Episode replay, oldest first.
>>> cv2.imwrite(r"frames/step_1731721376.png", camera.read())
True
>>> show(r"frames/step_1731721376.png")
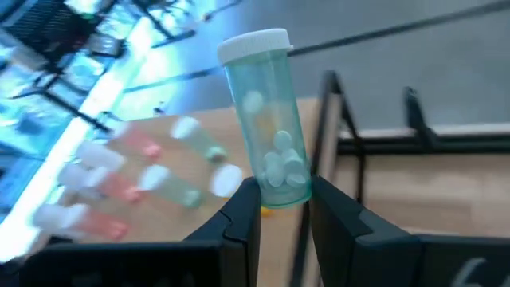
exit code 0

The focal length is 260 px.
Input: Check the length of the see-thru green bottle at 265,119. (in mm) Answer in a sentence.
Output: Measured along its longest side, the see-thru green bottle at 265,119 is about 63 millimeters.
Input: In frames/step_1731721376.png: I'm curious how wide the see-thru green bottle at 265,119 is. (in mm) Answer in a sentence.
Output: The width across the see-thru green bottle at 265,119 works out to 23 millimeters.
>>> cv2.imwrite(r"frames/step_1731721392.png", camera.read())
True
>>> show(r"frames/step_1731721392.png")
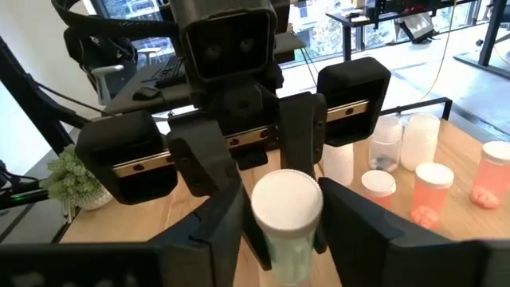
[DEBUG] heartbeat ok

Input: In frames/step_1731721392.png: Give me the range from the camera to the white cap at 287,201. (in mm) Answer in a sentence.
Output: The camera sees the white cap at 287,201 at a depth of 94 millimeters.
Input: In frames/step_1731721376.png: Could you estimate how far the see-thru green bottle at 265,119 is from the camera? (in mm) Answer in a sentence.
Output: From the look of it, the see-thru green bottle at 265,119 is 94 millimeters from the camera.
